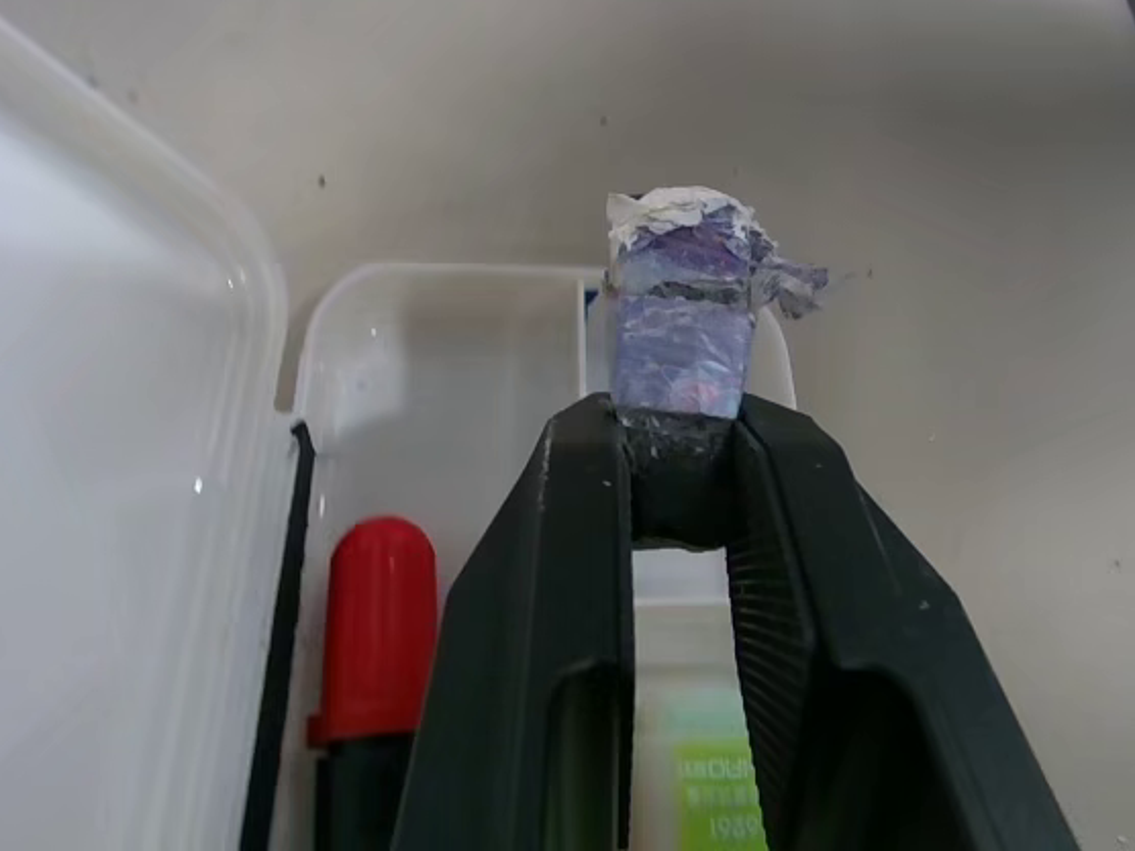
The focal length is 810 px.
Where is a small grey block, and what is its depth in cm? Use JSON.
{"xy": [676, 329], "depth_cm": 9.2}
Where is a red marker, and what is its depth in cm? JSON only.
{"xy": [380, 619], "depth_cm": 12.8}
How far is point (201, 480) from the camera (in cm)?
14.2
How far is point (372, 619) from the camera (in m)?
0.13
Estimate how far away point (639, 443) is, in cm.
8.8
